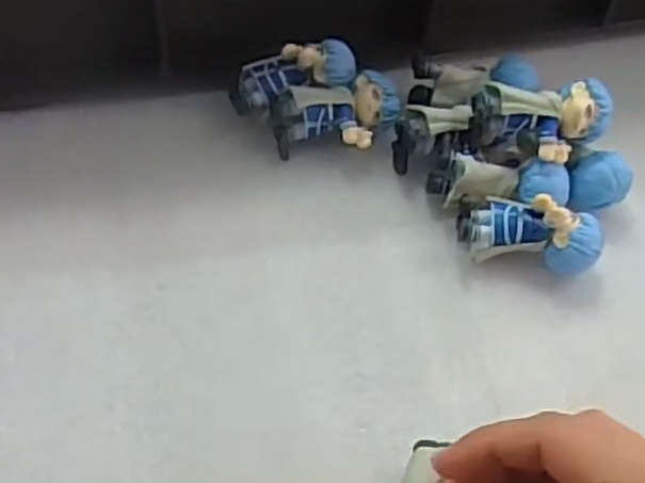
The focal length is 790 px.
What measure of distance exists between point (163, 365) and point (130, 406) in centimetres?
2.2

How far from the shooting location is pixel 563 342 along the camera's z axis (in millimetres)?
338

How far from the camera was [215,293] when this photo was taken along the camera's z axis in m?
0.34

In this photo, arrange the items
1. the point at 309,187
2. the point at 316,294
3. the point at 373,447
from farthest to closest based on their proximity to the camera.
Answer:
the point at 309,187 → the point at 316,294 → the point at 373,447

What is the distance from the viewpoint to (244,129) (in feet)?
1.29

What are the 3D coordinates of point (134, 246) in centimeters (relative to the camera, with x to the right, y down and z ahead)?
(-8.3, 0.2, 34.6)

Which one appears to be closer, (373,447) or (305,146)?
(373,447)

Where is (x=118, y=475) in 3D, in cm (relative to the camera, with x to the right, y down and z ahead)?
(-7.5, 8.6, 28.5)

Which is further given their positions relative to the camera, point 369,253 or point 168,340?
point 369,253

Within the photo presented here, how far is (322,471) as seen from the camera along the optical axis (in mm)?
296

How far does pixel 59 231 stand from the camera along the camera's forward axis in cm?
34.4

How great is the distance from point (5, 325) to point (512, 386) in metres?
0.21

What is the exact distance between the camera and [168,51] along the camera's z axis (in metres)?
0.38

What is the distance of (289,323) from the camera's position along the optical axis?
332mm

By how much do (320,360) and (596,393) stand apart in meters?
0.11

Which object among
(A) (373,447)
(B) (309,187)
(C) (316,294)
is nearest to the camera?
(A) (373,447)

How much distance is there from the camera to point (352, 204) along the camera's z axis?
14.67 inches

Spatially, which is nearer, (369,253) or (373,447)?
(373,447)

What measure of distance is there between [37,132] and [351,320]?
181 millimetres

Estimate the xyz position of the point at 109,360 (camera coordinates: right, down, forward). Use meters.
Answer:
(-0.085, 0.048, 0.311)

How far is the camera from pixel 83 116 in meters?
0.40

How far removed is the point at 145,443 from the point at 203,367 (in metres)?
0.04

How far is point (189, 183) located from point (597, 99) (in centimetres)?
18.9
